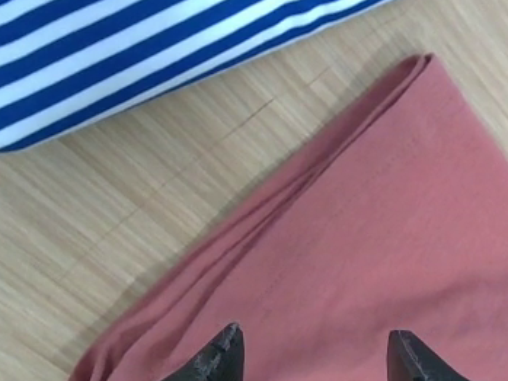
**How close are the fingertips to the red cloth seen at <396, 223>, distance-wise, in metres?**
0.103

